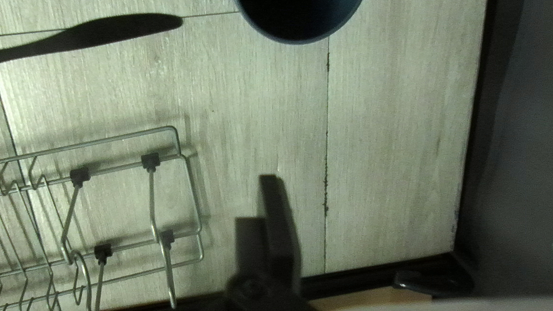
In terms of distance to the camera, between the point at column 121, row 247 and the point at column 293, row 305 the larger belongs to the point at column 121, row 247.
Comparing the point at column 139, row 309 with the point at column 255, row 284, the object at greater depth is the point at column 139, row 309.
The straight-line distance between the point at column 121, row 247 and the point at column 139, row 309 is 0.089 m.
The actual distance between the point at column 49, row 264 and the point at column 476, row 50 is close to 0.491 m.
From the viewpoint of this photo, the point at column 476, row 50 is 0.526 m away.
